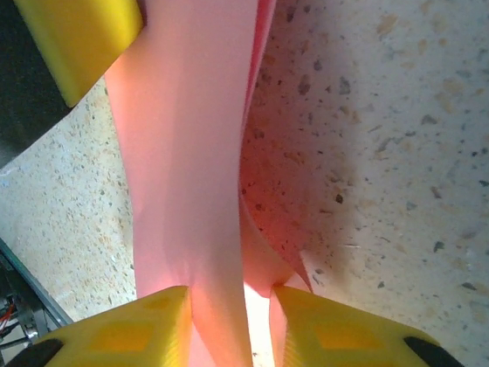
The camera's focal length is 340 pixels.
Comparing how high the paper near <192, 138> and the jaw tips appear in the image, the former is higher.
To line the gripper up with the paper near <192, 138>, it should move 12 millimetres to the left and 35 millimetres up.
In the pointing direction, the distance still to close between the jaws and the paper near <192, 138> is 33 millimetres.
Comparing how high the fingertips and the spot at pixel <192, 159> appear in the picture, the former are lower.
